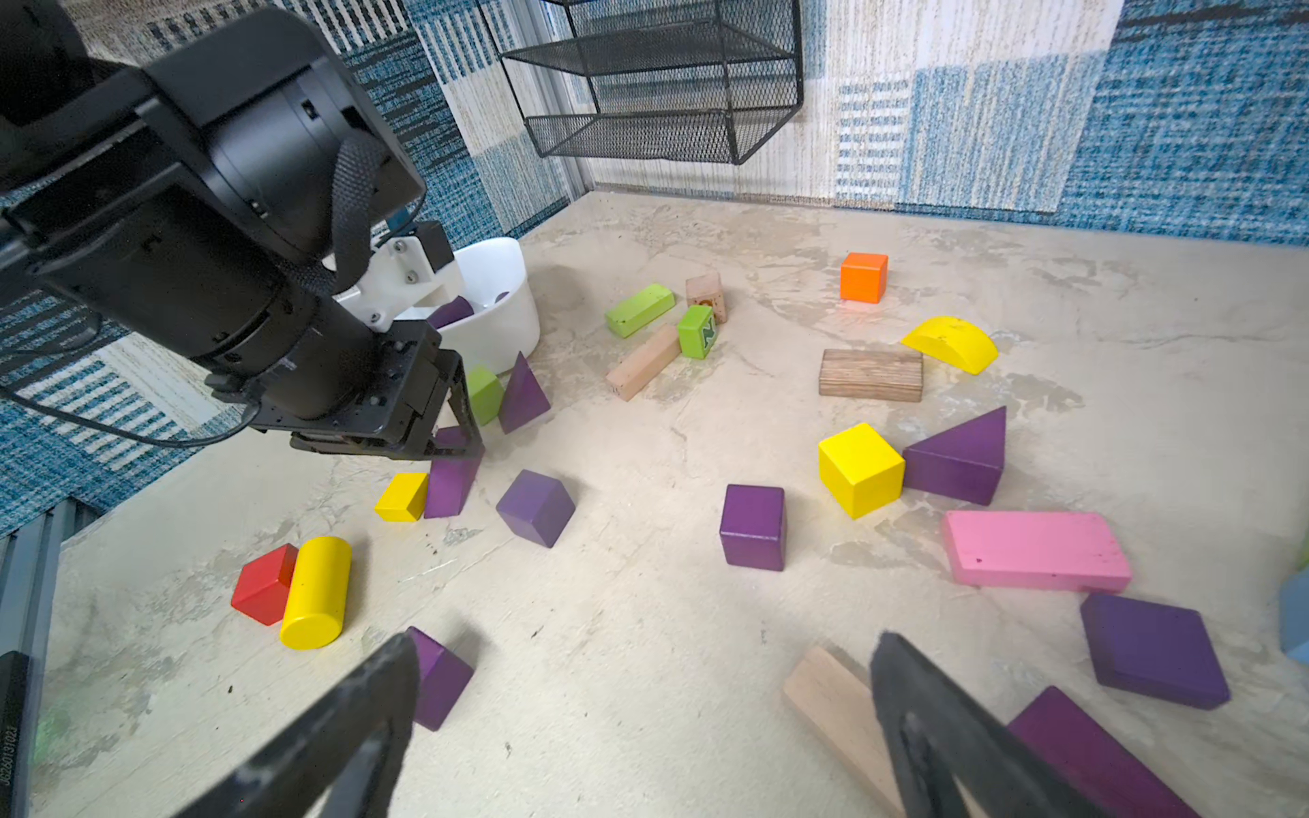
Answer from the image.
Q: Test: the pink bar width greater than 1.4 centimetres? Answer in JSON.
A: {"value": true}
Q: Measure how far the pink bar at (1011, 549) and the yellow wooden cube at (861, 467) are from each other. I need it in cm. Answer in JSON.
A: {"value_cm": 6.8}
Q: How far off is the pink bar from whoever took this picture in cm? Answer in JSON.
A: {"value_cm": 20.3}
